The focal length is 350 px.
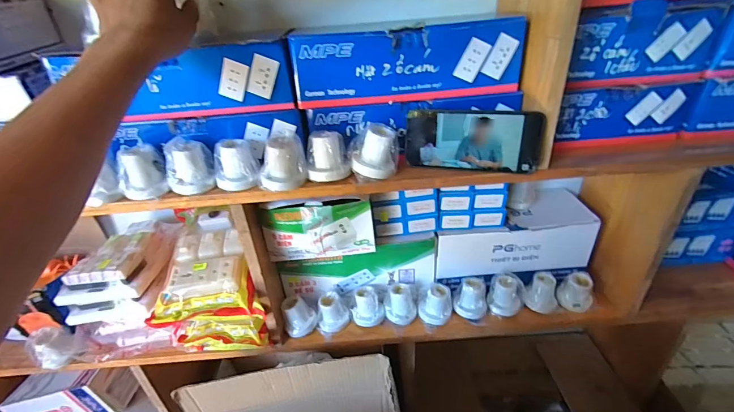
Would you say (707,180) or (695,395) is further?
(695,395)

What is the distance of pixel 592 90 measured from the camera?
462 mm

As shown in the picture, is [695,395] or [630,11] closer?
[630,11]

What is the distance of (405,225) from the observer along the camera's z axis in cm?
59.2

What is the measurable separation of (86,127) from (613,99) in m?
0.583

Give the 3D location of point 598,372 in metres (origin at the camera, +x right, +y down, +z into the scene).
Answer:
(0.530, 0.382, 0.799)

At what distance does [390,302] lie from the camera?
0.628 metres

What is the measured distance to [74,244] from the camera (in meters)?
0.696

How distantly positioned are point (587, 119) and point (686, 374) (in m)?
0.744

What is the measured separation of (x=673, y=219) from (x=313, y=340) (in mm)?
586

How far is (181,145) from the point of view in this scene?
43.9 centimetres

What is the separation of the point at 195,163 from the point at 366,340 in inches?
15.62

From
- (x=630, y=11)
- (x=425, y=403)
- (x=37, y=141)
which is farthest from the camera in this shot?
(x=425, y=403)

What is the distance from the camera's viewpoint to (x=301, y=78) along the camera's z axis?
442 millimetres

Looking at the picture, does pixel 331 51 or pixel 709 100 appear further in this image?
pixel 709 100

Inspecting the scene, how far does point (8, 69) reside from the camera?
0.446 meters

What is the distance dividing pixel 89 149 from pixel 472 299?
565 millimetres

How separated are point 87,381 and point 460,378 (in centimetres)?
80.0

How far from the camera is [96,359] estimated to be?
593mm

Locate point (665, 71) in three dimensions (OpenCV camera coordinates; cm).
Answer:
(39.0, -17.7, 45.7)

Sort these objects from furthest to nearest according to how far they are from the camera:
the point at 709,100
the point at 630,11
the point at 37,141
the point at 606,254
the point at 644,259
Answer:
1. the point at 606,254
2. the point at 644,259
3. the point at 709,100
4. the point at 630,11
5. the point at 37,141

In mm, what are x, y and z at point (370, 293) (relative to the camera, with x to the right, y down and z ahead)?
(6, 153, 609)

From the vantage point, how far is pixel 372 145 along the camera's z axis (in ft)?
1.445
